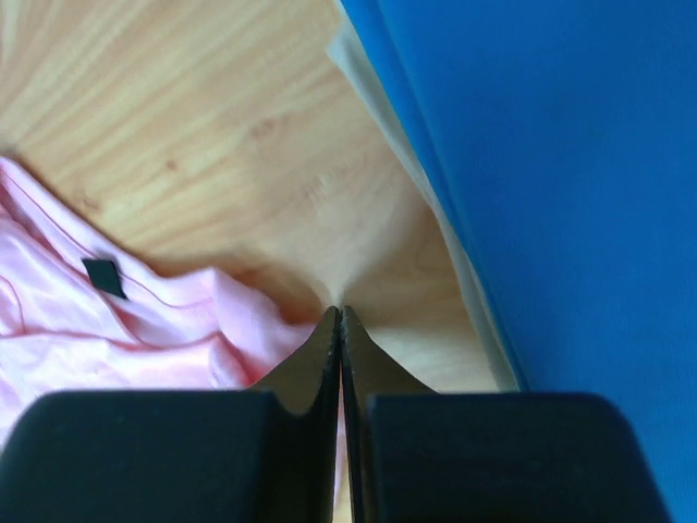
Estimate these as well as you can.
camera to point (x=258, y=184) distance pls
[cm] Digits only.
14.6
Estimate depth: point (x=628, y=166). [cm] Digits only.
10.4
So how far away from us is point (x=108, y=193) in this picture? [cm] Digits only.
17.7
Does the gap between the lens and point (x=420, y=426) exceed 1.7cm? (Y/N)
Y
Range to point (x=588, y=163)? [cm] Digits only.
10.7
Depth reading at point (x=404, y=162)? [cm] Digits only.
12.1
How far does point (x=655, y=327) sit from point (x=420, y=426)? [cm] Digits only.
11.6
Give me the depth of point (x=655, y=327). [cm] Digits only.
11.6
